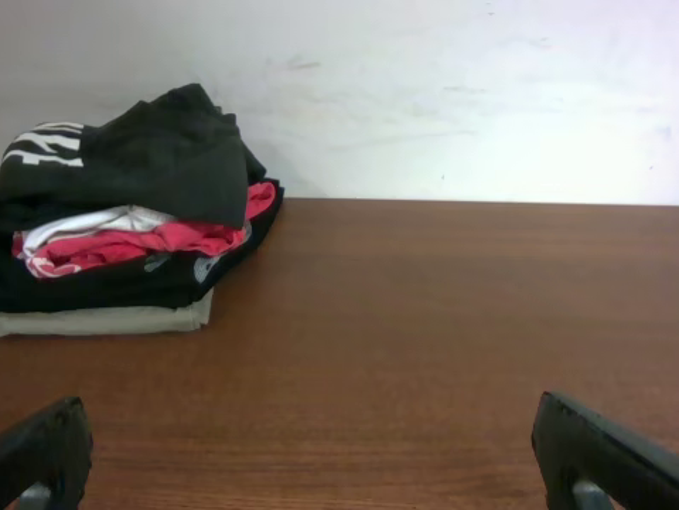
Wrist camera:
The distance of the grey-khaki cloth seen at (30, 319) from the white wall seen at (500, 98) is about 55.4 cm.
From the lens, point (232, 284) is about 44.5 cm away.
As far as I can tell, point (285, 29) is 53.1 cm from the camera.
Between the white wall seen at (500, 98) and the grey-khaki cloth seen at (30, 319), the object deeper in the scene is the white wall.
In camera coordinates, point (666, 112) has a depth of 57.9 cm.
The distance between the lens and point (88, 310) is 37.1 cm.
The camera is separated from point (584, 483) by 8.3 cm.
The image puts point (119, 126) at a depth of 44.6 cm.
